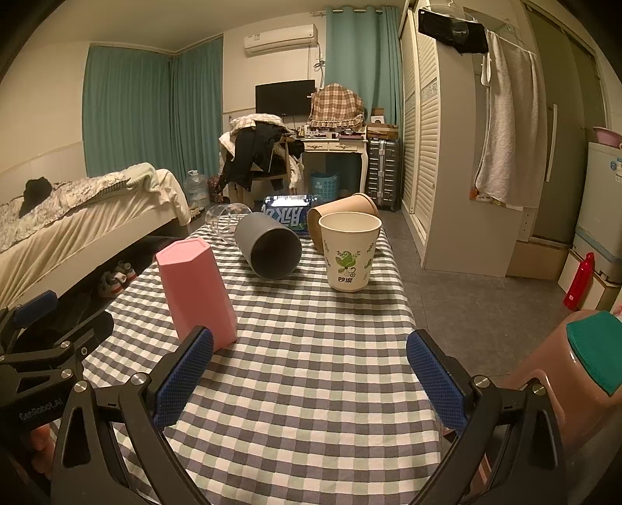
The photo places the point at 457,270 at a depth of 1.25 m.
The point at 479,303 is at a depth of 1.00 m.
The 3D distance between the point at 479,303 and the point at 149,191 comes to 1.99 m.
